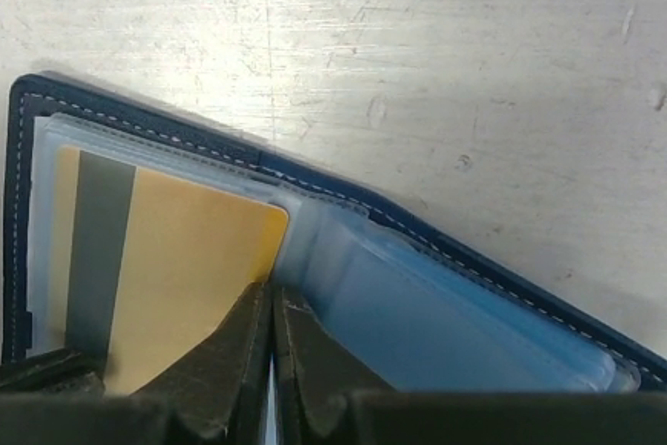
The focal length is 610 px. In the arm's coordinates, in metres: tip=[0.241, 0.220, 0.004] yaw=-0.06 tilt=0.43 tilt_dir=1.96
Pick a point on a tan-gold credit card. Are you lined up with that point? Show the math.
Tan-gold credit card: at (155, 250)
Going straight down, the gripper lands at: (275, 285)
Gap right in the picture ≈ -0.029 m
Gap up in the picture ≈ 0.009 m
Picture right, in the arm's axes = (cos(yaw), sin(yaw)) = (cos(-0.06), sin(-0.06)) = (0.998, -0.060)
Picture up, in the arm's axes = (-sin(yaw), cos(yaw)) = (0.060, 0.998)
Move = gap right × picture right + gap up × picture up = -0.029 × (0.998, -0.060) + 0.009 × (0.060, 0.998) = (-0.028, 0.011) m
Target = tip + move = (0.241, 0.220) + (-0.028, 0.011) = (0.213, 0.231) m
Distance to move = √((-0.028)² + 0.011²) = 0.030 m
Lined up (within 0.02 m)? 0.030 ≥ 0.02, so no
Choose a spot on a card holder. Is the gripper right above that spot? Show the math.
Card holder: at (428, 312)
Going straight down, the gripper lands at: (275, 285)
Gap right in the picture ≈ 0.038 m
Gap up in the picture ≈ 0.002 m
Picture right, in the arm's axes = (cos(yaw), sin(yaw)) = (cos(-0.06), sin(-0.06)) = (0.998, -0.060)
Picture up, in the arm's axes = (-sin(yaw), cos(yaw)) = (0.060, 0.998)
Move = gap right × picture right + gap up × picture up = 0.038 × (0.998, -0.060) + 0.002 × (0.060, 0.998) = (0.038, 0.000) m
Target = tip + move = (0.241, 0.220) + (0.038, 0.000) = (0.279, 0.220) m
Distance to move = √(0.038² + 0.000²) = 0.038 m
Lined up (within 0.02 m)? 0.038 ≥ 0.02, so no
